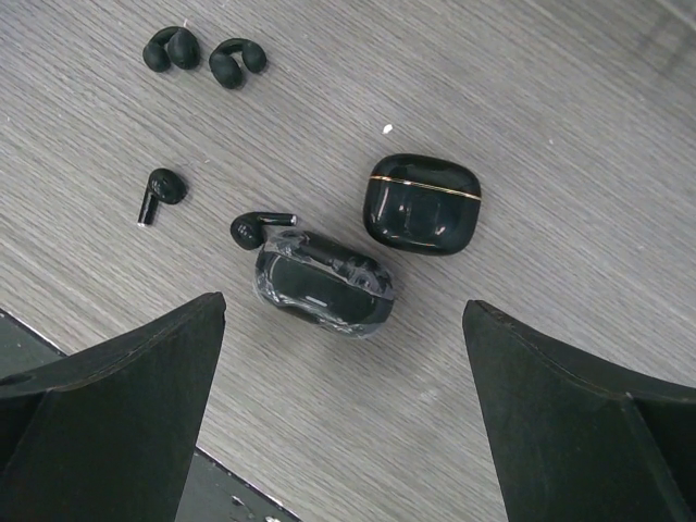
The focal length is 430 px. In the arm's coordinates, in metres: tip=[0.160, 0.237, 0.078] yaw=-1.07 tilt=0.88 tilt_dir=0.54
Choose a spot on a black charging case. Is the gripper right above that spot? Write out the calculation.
Black charging case: pixel (421, 207)
Where the gripper would land: (347, 301)
Gap right in the picture ≈ 0.032 m
Gap up in the picture ≈ 0.043 m
Picture right, in the arm's axes = (cos(yaw), sin(yaw)) = (cos(-1.07), sin(-1.07)) = (0.480, -0.877)
Picture up, in the arm's axes = (-sin(yaw), cos(yaw)) = (0.877, 0.480)
Move = gap right × picture right + gap up × picture up = 0.032 × (0.480, -0.877) + 0.043 × (0.877, 0.480) = (0.053, -0.007) m
Target = tip + move = (0.160, 0.237) + (0.053, -0.007) = (0.213, 0.230) m
Distance to move = √(0.053² + (-0.007)²) = 0.053 m
Lined up (within 0.02 m)? 0.053 ≥ 0.02, so no
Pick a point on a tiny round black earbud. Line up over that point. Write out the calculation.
Tiny round black earbud: pixel (247, 227)
Where the gripper would land: (347, 301)
Gap right in the picture ≈ -0.049 m
Gap up in the picture ≈ 0.034 m
Picture right, in the arm's axes = (cos(yaw), sin(yaw)) = (cos(-1.07), sin(-1.07)) = (0.480, -0.877)
Picture up, in the arm's axes = (-sin(yaw), cos(yaw)) = (0.877, 0.480)
Move = gap right × picture right + gap up × picture up = -0.049 × (0.480, -0.877) + 0.034 × (0.877, 0.480) = (0.006, 0.059) m
Target = tip + move = (0.160, 0.237) + (0.006, 0.059) = (0.166, 0.296) m
Distance to move = √(0.006² + 0.059²) = 0.059 m
Lined up before moving (within 0.02 m)? 0.059 ≥ 0.02, so no
